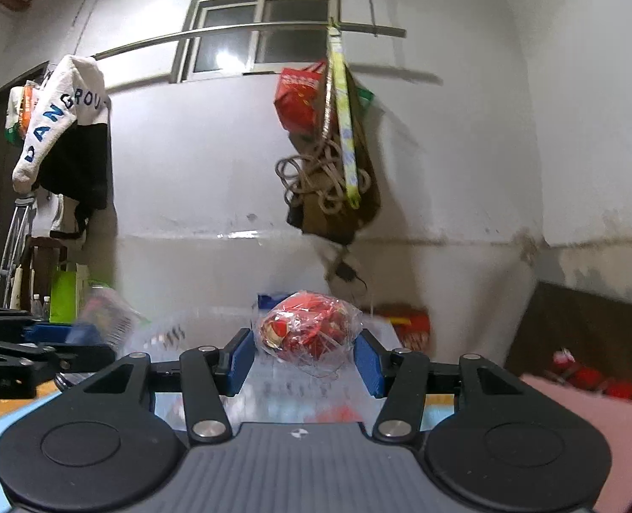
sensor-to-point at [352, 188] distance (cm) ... 85.6
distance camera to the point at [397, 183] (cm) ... 113.2
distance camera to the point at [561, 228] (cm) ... 97.2
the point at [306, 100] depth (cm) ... 94.4
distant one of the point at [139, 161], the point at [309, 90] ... point at [139, 161]
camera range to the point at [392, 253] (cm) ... 114.5
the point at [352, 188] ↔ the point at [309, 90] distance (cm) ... 39.0
